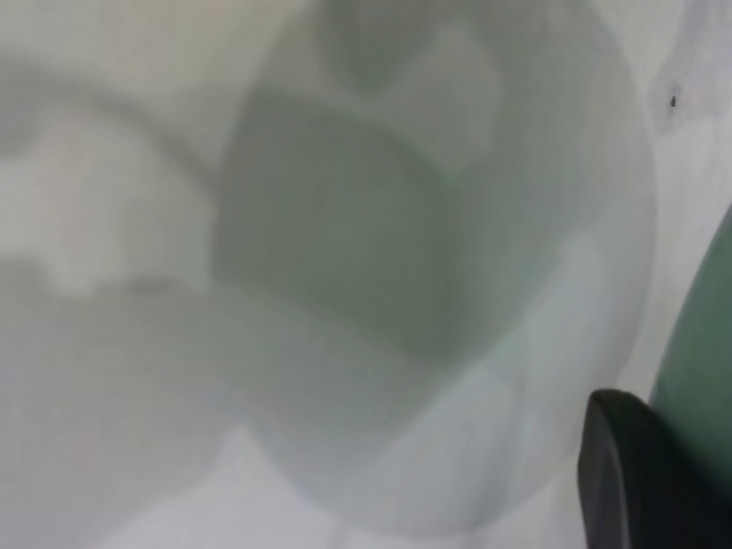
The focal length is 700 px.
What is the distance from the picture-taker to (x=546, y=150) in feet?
0.85

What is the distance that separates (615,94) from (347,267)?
0.464 feet

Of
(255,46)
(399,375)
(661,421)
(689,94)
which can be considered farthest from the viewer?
(689,94)

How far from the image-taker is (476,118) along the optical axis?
23.4 cm

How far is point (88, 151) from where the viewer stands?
16.2cm

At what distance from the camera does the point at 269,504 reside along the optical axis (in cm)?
20.7

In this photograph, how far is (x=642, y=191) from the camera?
29.9 centimetres

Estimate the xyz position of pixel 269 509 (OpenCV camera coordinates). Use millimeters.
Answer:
(-31, 67, 208)

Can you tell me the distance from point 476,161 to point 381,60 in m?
0.05

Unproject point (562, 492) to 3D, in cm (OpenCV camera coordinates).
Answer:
(7.9, 8.8, 29.7)

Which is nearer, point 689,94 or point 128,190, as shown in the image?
point 128,190

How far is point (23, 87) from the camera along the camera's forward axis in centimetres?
15.2

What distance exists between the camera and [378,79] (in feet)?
0.68

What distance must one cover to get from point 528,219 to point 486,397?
0.07m

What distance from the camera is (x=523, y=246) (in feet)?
0.85

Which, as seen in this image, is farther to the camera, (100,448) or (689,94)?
(689,94)

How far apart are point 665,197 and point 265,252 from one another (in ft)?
0.65
